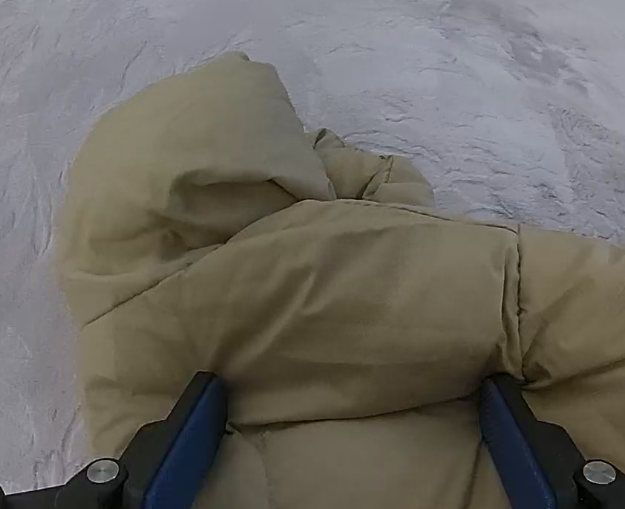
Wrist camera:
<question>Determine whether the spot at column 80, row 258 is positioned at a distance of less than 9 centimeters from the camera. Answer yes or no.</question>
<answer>No.</answer>
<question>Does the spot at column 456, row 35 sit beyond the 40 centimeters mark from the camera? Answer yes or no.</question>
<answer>No.</answer>
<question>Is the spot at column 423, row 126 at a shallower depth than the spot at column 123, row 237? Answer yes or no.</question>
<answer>No.</answer>
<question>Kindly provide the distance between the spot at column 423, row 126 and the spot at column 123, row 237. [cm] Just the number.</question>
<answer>16</answer>
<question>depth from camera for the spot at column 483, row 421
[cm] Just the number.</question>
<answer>11</answer>
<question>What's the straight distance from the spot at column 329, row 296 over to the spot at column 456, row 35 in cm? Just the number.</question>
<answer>22</answer>
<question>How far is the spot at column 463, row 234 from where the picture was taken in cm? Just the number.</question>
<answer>11</answer>
